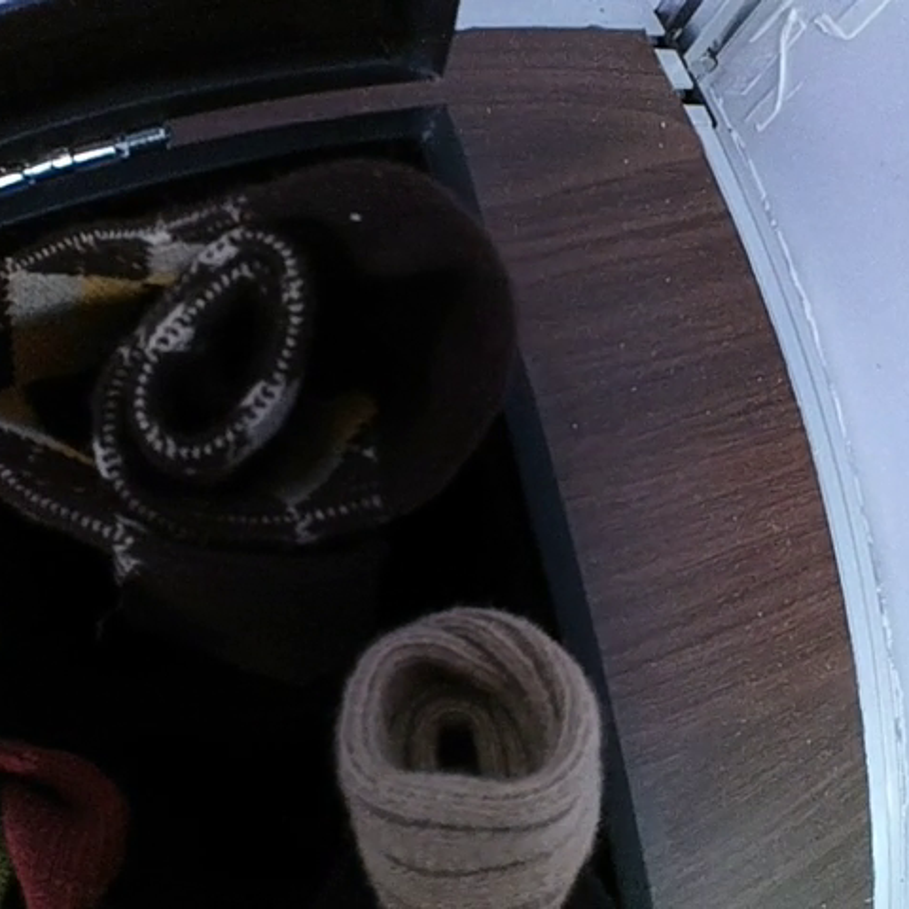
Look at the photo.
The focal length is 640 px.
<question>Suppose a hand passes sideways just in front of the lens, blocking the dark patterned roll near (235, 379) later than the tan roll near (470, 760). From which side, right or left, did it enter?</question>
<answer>Right</answer>
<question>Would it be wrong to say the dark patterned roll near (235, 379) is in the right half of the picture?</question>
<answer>Yes</answer>
